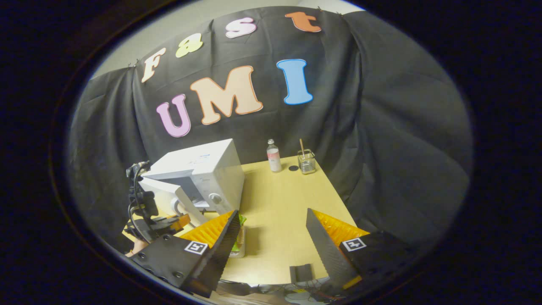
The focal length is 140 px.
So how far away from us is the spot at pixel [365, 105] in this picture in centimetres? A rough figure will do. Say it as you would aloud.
sixty-three centimetres
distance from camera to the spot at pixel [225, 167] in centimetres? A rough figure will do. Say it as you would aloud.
forty-six centimetres
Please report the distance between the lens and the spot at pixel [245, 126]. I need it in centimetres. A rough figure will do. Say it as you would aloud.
seventy-three centimetres
